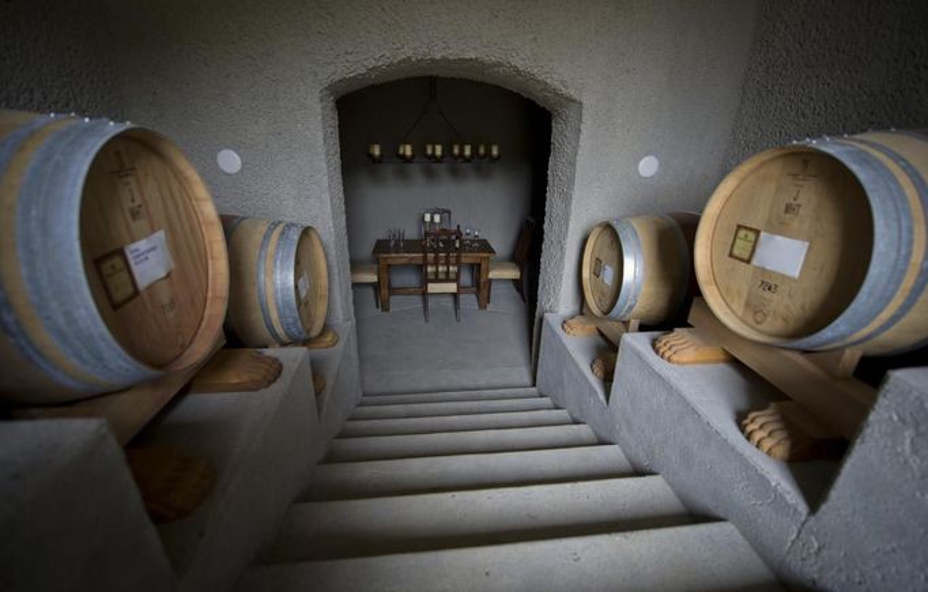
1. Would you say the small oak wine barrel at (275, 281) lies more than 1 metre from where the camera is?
Yes.
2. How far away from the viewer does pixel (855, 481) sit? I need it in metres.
1.33 metres.
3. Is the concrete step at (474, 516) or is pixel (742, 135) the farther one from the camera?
Pixel (742, 135).
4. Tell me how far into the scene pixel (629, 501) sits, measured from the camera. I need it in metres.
1.96 metres.
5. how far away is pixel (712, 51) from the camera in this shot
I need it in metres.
2.98 metres.
